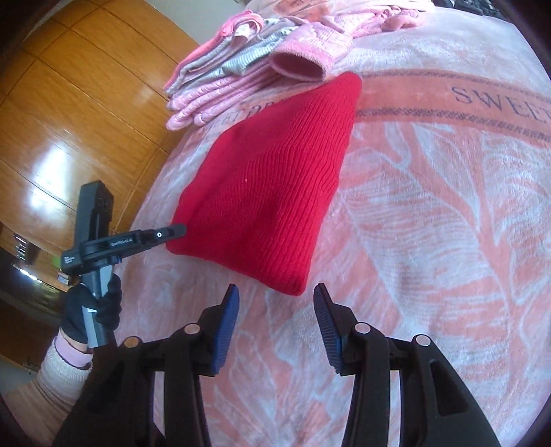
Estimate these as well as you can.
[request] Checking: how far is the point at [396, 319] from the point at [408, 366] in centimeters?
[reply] 6.5cm
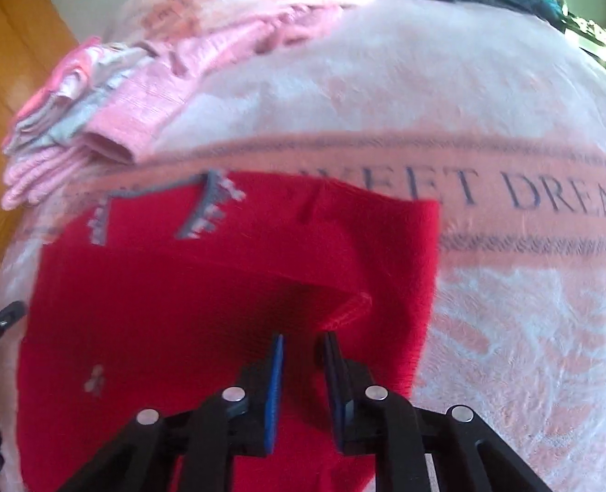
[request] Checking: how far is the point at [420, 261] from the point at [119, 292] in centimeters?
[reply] 23.6cm
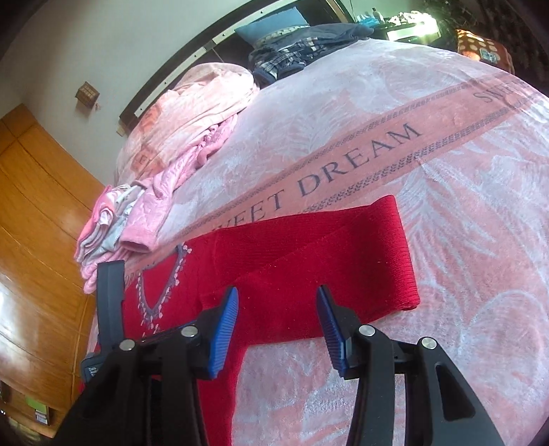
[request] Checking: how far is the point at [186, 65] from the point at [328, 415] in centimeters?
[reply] 185.5cm
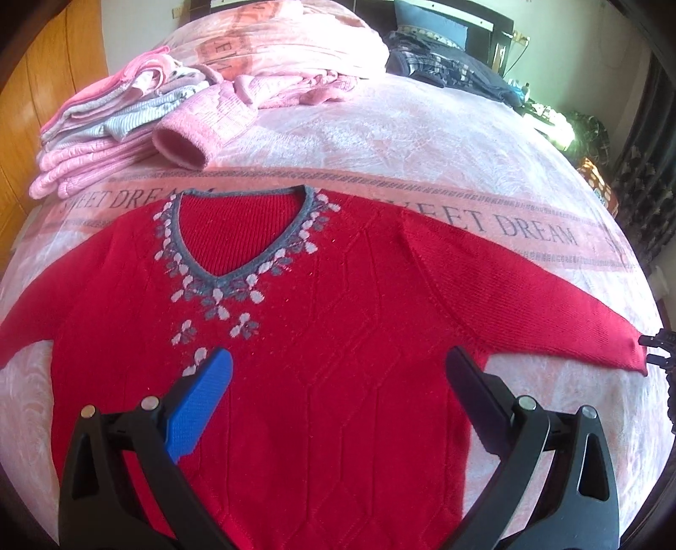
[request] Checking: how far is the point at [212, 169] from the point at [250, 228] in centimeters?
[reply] 16.1cm
